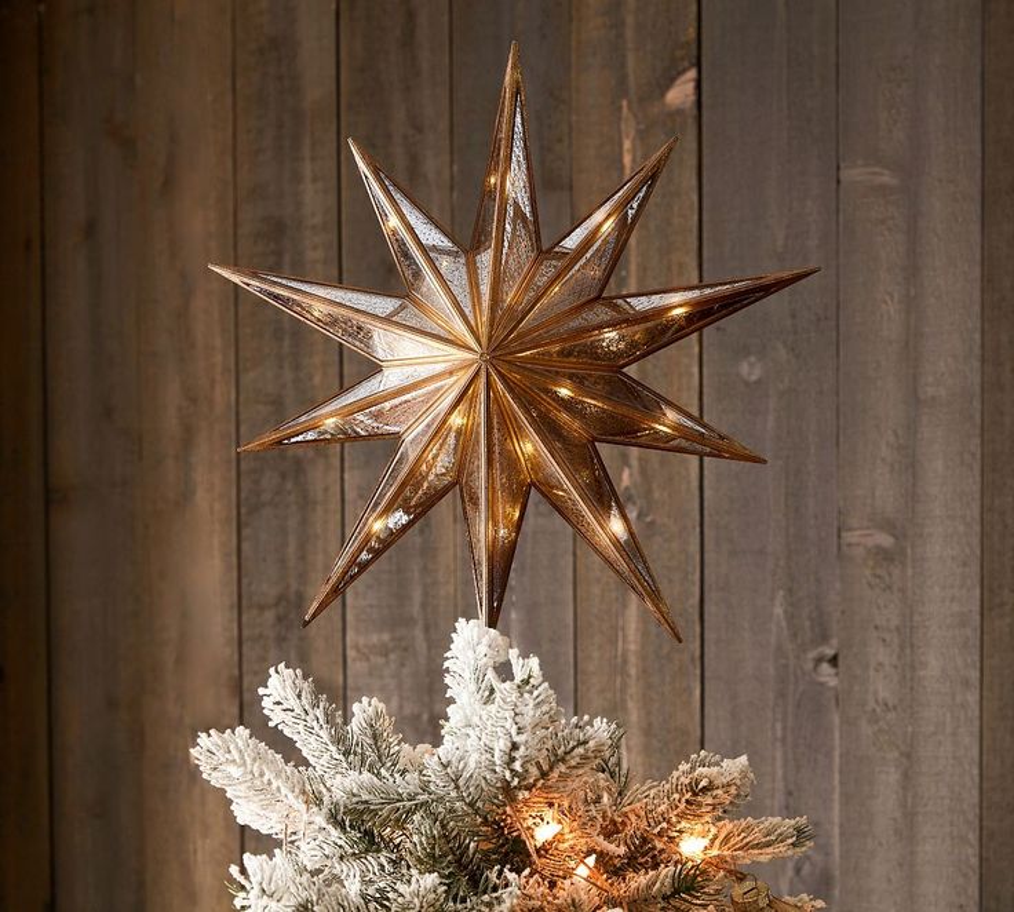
Q1. Compute the depth of the multi-pointed star @ (506, 369) in camera coordinates. [millimeters] Reply in plain English.
A1. I'd say 925 mm.

Q2. how far away is point (554, 431) from the multi-pointed star @ (506, 369)
[millimeters] Reply in plain English.
A2. roughly 48 mm

Q3. From the camera, how far is point (513, 374), in millimeters? Reply in plain English.
A3. Roughly 926 mm.

Q4. Camera distance of point (507, 509), in millimeters? Reply in plain English.
A4. Roughly 950 mm.

